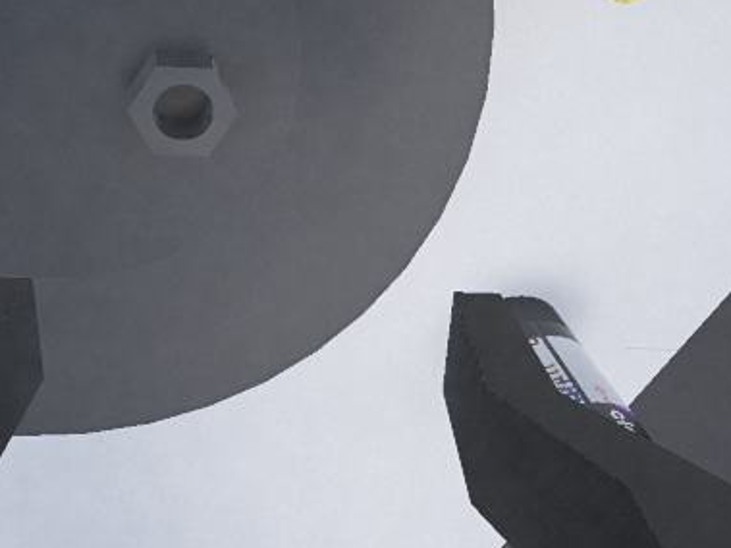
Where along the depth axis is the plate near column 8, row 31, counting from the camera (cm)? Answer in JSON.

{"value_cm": 20}

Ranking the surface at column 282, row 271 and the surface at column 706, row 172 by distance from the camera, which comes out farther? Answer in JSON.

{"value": "surface at column 706, row 172"}

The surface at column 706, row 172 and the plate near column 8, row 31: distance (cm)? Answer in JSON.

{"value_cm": 24}

